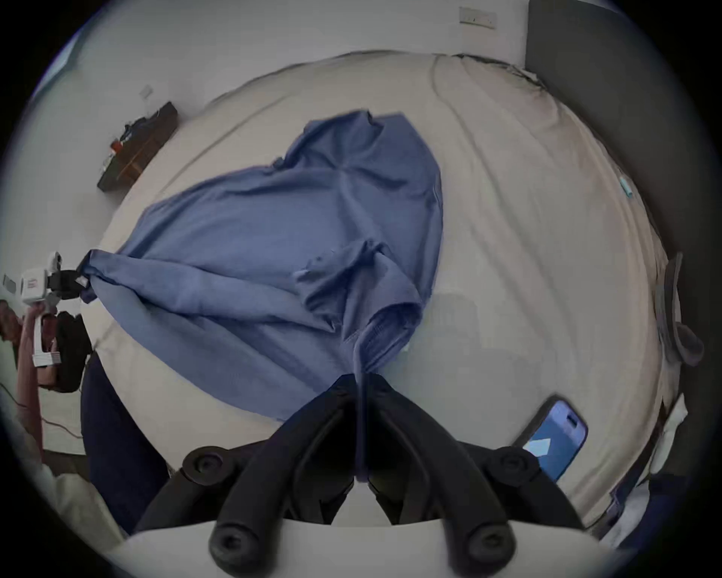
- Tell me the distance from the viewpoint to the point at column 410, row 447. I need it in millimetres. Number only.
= 55
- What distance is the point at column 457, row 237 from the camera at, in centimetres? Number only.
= 18.5
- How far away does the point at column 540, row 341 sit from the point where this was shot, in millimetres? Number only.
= 138
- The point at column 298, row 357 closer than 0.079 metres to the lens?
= No
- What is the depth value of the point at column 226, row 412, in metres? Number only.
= 0.162
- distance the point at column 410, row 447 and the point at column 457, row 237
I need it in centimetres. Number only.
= 18.1
